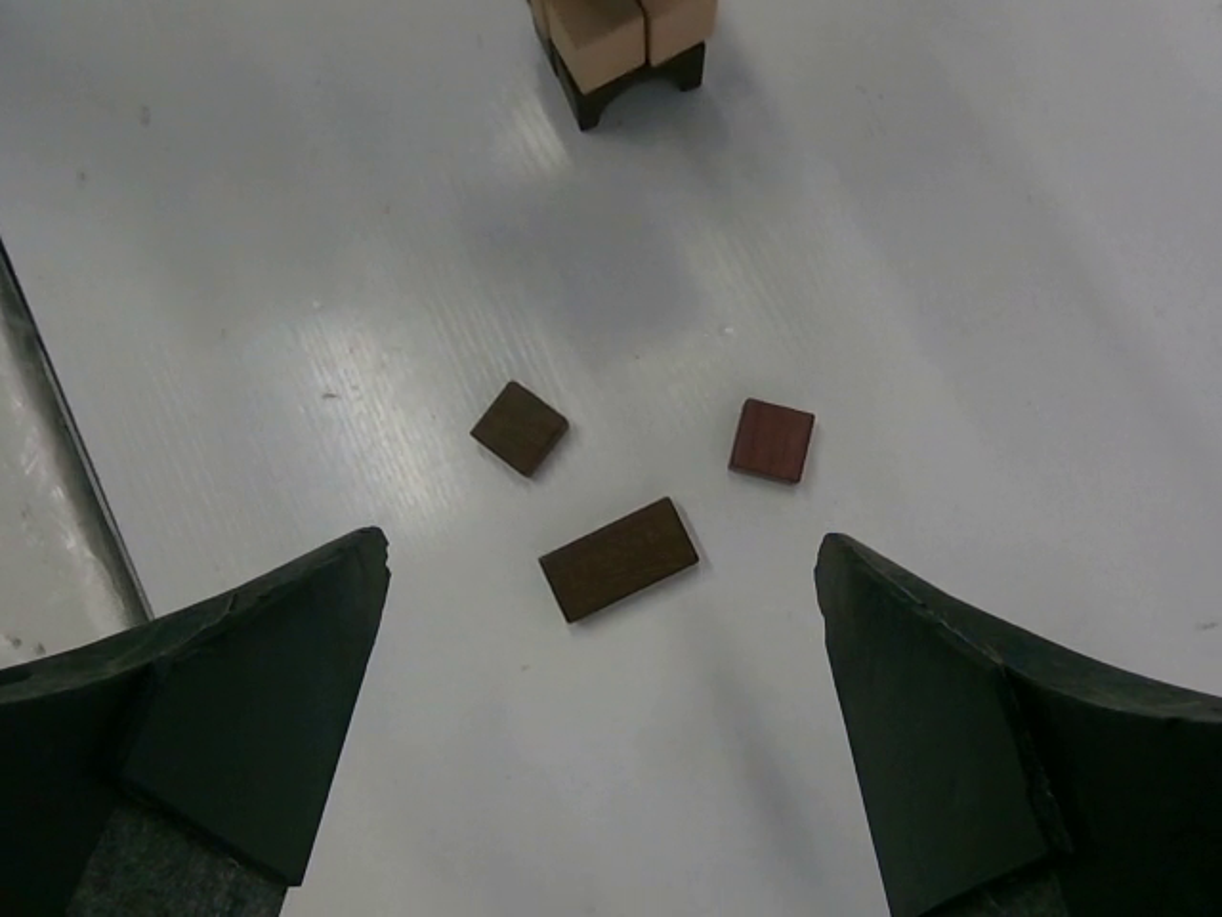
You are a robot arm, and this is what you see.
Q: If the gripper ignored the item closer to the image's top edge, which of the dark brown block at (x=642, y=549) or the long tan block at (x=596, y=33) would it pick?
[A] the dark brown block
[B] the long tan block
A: A
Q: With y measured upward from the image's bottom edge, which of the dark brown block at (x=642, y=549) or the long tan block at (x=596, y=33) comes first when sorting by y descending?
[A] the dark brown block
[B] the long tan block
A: B
